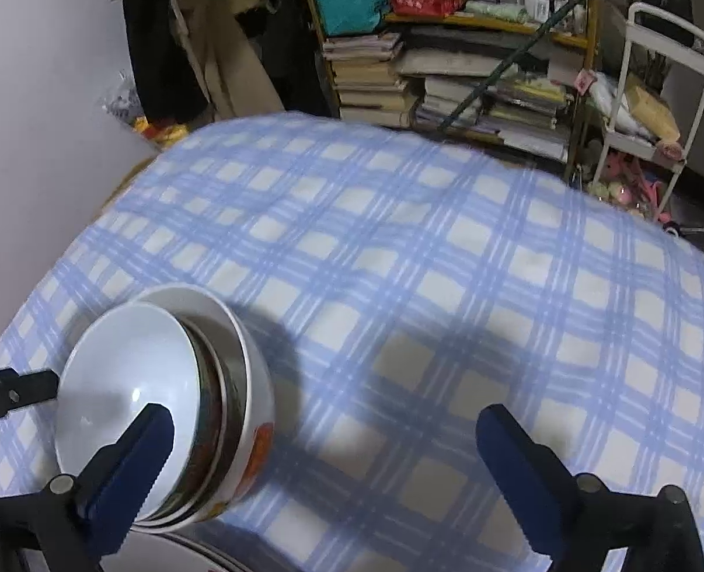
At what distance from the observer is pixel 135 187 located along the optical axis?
1.347 ft

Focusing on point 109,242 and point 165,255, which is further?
point 109,242

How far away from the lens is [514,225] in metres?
0.26

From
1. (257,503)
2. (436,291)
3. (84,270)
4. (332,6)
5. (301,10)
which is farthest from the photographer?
(301,10)

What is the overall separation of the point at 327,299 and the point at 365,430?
90 millimetres

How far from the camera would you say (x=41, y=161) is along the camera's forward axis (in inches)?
29.15

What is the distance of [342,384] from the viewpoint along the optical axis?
0.20 metres

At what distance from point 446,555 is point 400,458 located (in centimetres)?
6.1

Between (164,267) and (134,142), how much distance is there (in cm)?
103.2

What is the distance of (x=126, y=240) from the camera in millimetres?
317

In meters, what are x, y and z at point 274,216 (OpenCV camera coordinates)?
(-0.066, -0.060, 0.300)

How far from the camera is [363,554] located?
0.15m

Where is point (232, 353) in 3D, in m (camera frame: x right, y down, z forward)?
(-0.058, 0.033, 0.167)

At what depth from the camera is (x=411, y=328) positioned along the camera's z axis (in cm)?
21.8

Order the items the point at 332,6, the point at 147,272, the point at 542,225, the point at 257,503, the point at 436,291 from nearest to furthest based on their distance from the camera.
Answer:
1. the point at 257,503
2. the point at 436,291
3. the point at 542,225
4. the point at 147,272
5. the point at 332,6

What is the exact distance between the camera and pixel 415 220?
26.6cm

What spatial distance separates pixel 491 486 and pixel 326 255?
18.8 cm

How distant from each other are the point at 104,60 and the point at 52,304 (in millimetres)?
958

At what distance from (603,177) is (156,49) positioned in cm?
119.5

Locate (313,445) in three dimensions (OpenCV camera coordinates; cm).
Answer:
(-2.0, 8.8, 18.5)

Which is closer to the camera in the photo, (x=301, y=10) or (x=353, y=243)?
(x=353, y=243)

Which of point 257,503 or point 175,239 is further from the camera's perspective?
point 175,239

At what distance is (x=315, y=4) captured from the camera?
69.9cm
